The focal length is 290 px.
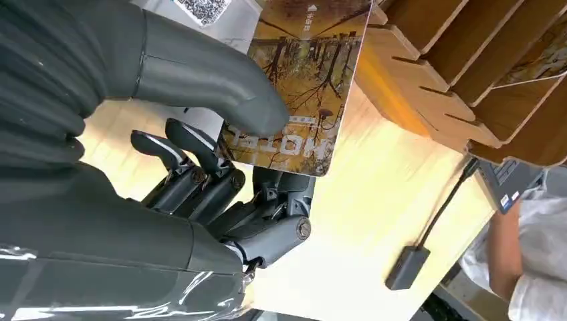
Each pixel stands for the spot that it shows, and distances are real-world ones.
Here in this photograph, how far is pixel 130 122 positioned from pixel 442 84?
0.618ft

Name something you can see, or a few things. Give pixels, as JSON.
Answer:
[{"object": "flat rectangular card", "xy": [297, 80]}]

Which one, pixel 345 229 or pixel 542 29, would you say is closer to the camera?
pixel 542 29

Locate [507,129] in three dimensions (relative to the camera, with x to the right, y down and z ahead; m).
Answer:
(0.140, -0.021, 0.180)

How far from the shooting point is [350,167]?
29.6cm

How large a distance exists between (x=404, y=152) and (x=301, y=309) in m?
0.230

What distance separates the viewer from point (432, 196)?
40.5cm

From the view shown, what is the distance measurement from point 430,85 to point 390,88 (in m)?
0.044

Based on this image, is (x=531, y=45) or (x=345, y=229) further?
(x=345, y=229)

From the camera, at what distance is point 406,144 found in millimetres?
325

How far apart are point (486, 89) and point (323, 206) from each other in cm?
17.1

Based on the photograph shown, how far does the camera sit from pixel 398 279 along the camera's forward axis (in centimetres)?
42.3

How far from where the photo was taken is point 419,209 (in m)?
0.403

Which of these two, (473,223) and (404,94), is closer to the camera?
(404,94)

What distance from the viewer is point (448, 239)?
0.482m

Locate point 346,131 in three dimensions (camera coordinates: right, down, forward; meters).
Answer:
(0.058, -0.029, 0.273)

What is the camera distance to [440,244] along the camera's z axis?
1.551ft

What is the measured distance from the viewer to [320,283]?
356 mm
